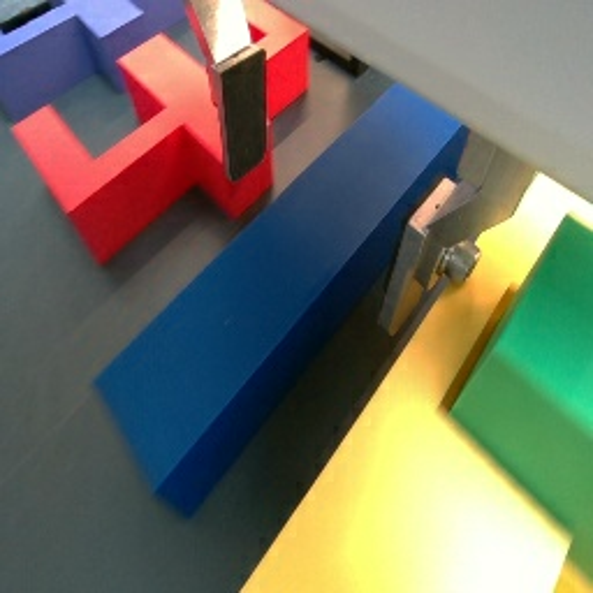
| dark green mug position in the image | not visible |
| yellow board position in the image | (441,499) |
